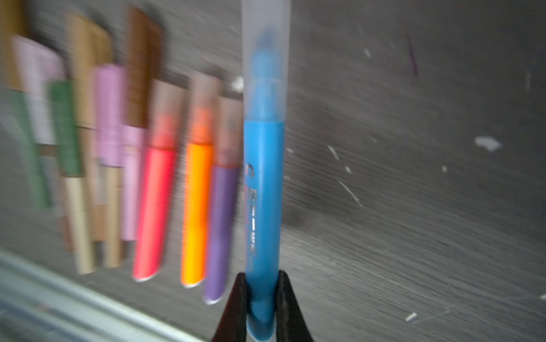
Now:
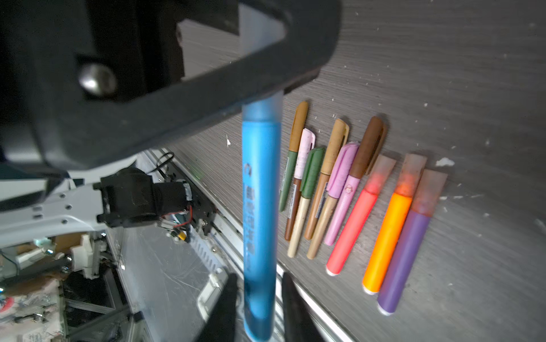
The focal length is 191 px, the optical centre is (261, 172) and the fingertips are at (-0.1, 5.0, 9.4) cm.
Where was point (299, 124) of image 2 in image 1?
[5, 27]
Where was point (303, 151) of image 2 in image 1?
[39, 89]
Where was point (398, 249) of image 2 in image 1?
[210, 220]
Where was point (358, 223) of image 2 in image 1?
[157, 197]
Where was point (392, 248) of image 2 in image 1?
[203, 221]
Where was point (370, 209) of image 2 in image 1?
[169, 173]
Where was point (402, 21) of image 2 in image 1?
out of view
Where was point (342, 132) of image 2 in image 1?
[93, 42]
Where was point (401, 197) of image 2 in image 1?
[197, 146]
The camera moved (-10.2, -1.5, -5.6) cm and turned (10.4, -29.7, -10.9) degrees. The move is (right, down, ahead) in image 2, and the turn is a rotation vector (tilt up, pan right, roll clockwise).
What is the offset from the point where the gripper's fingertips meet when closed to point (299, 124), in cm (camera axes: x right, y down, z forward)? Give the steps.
Same point in image 1: (5, 27)
Lens distortion: small
Corrected for the turn = (5, 27) rotated by (-10.4, 29.7, 10.9) degrees = (203, 90)
Shift in x = 203 - 299 = -96 px
Pixels from centre = 203 - 261 = -58 px
Depth = (focal length * move right - pixels from centre * move ahead) / shift = (191 * (-10.2) - (-58) * (-5.6)) / (-96) = (-1948.2 - 324.8) / (-96) = -2273 / (-96) = 23.7 cm
Right of the camera: about 4.7 cm
Down from the camera: about -5.6 cm
From the fingertips = (right, down, depth) - fingertips = (4.7, -5.6, 23.7) - (-0.1, 5.0, 9.4) = (4.8, -10.6, 14.3) cm
Between the fingers? no
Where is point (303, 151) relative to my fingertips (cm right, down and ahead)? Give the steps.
Same point in image 1: (39, 89)
Lens distortion: small
Corrected for the turn = (39, 89) rotated by (-10.4, 29.7, 10.9) degrees = (207, 127)
Shift in x = 207 - 303 = -96 px
Pixels from centre = 207 - 261 = -54 px
Depth = (focal length * move right - pixels from centre * move ahead) / shift = (191 * (-10.2) - (-54) * (-5.6)) / (-96) = (-1948.2 - 302.4) / (-96) = -2250.6 / (-96) = 23.4 cm
Right of the camera: about 5.1 cm
Down from the camera: about -2.4 cm
From the fingertips = (right, down, depth) - fingertips = (5.1, -2.4, 23.4) - (-0.1, 5.0, 9.4) = (5.2, -7.4, 14.0) cm
Between the fingers? no
